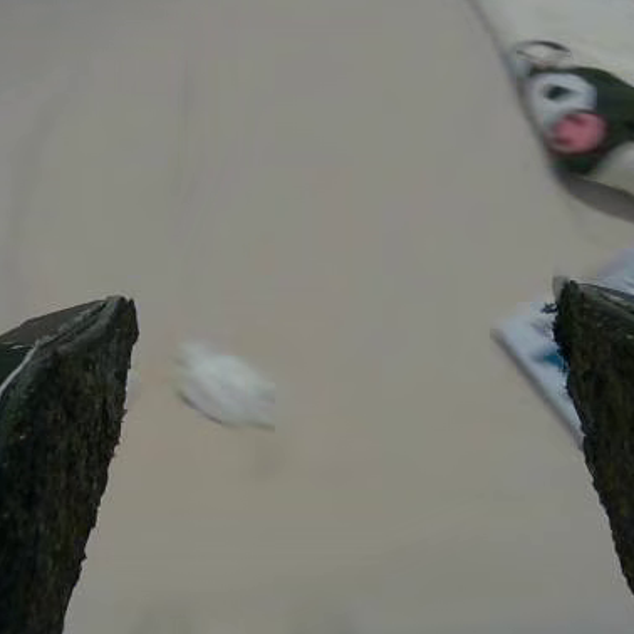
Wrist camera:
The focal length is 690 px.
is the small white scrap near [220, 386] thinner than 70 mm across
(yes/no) Yes.
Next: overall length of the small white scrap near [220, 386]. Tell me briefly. Physically, the small white scrap near [220, 386] is about 65 mm in length.
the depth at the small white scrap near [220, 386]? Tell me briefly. Measured from the camera, the small white scrap near [220, 386] is 441 mm away.
